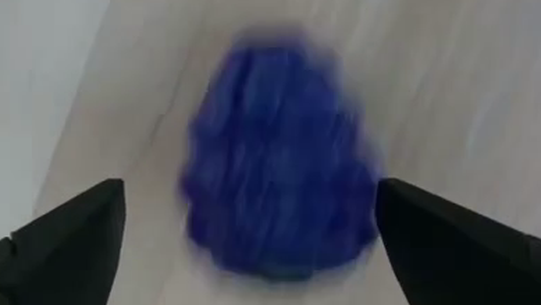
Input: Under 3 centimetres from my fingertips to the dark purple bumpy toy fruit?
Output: Yes.
